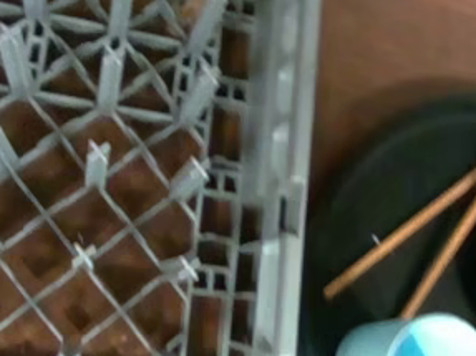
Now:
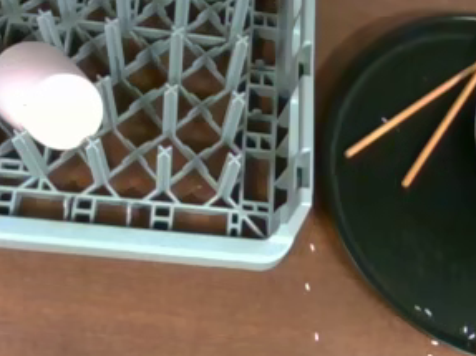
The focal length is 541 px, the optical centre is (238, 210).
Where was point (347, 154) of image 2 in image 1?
[326, 294]
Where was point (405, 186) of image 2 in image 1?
hidden
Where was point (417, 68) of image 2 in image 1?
[422, 164]
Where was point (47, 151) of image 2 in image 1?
out of view
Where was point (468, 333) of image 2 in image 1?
out of view
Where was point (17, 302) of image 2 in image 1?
out of view
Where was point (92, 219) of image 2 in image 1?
out of view
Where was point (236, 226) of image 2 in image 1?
out of view
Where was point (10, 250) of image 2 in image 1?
out of view
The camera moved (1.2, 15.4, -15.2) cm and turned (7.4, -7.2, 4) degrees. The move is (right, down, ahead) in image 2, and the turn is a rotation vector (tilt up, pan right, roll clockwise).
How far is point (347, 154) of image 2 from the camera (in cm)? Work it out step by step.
Match in image 1: (326, 294)
Lens distortion: small
Without the rotation = (326, 294) rotated by (-7.4, 7.2, -4) degrees = (410, 362)
Parallax in y = 362 - 154 = 208 px
Pixels from centre = 362 - 210 = 152 px
Depth = (focal length × move down - pixels from centre × move ahead) / parallax = (541 × 15.4 - 152 × (-15.2)) / 208 = (8331.4 - (-2310.4)) / 208 = 10641.8 / 208 = 51.2 cm
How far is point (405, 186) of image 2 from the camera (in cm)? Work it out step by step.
Match in image 1: hidden, so can't triangulate
Depth ≈ 51.9 cm
